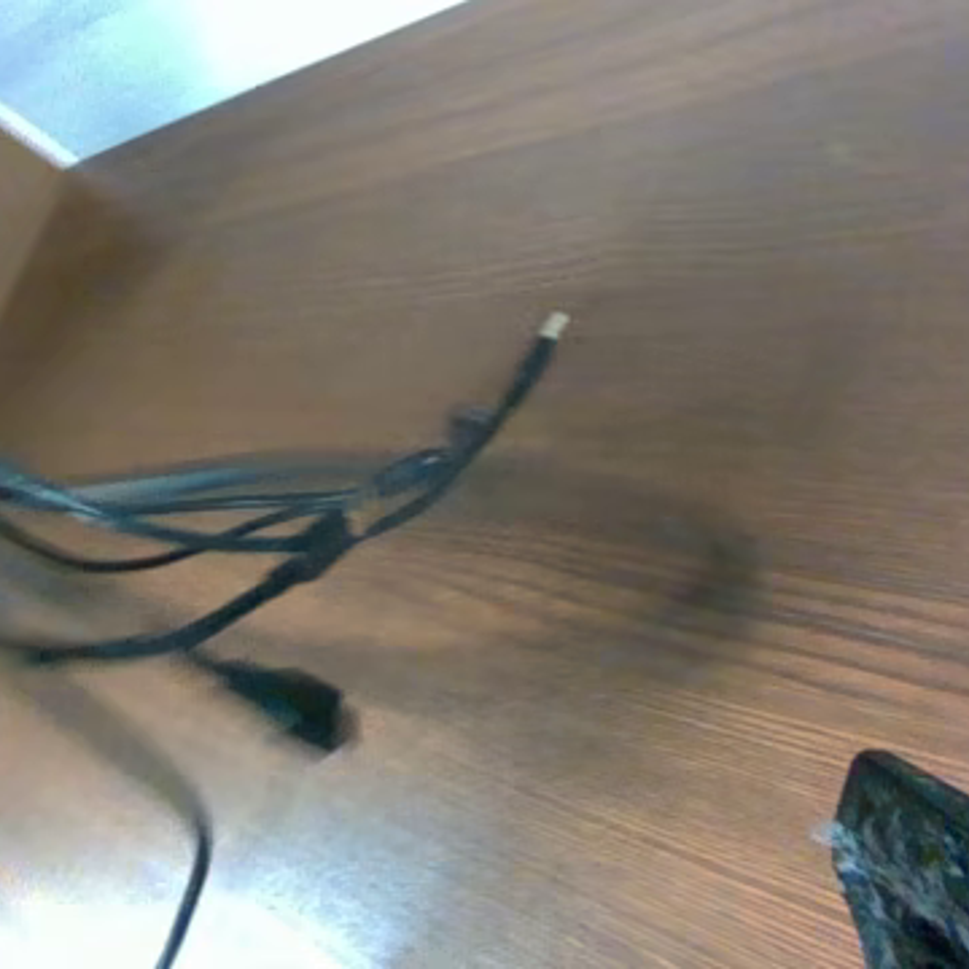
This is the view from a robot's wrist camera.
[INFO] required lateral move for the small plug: left
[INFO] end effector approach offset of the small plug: 29.1 cm
